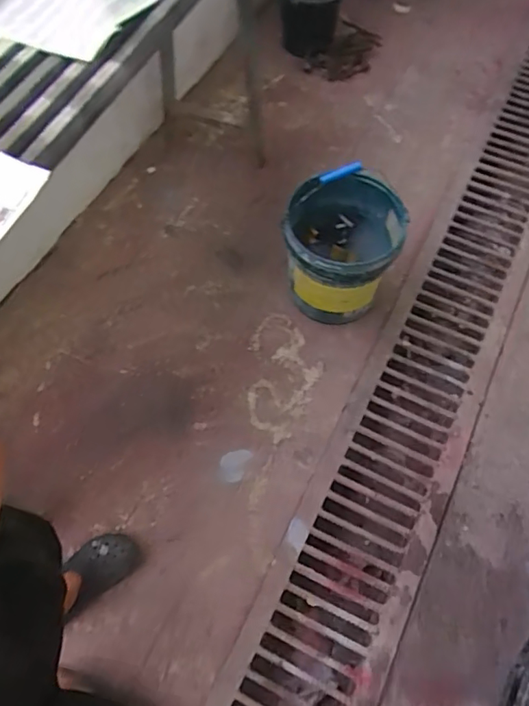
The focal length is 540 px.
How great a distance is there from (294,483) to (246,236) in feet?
2.908

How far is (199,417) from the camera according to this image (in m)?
1.428

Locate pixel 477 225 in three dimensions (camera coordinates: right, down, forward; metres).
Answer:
(0.705, -0.423, 1.780)

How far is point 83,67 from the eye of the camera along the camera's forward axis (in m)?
1.065

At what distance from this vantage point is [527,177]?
1862mm

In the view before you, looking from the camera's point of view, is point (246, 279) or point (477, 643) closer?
point (477, 643)

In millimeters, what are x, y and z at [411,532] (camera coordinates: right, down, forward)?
(360, 441, 1317)

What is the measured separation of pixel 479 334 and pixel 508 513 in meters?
0.526

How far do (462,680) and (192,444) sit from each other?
817 millimetres

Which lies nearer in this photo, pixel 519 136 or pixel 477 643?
pixel 477 643

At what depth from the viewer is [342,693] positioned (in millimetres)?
1176

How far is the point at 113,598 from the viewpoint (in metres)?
1.197

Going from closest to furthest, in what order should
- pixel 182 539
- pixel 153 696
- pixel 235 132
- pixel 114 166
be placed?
pixel 153 696
pixel 182 539
pixel 114 166
pixel 235 132

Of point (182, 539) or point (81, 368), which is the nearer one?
point (182, 539)

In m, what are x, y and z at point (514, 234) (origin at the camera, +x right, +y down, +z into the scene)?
(0.819, -0.390, 1.762)

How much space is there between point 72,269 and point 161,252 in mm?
295

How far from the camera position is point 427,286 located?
1.660 m

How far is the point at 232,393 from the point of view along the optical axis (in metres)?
1.455

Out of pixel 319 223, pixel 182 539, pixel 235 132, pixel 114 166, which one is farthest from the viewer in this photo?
pixel 235 132

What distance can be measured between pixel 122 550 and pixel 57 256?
1028 millimetres

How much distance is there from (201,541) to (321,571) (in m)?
0.296

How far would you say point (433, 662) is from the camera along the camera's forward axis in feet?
3.944

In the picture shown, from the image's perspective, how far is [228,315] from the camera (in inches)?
63.79
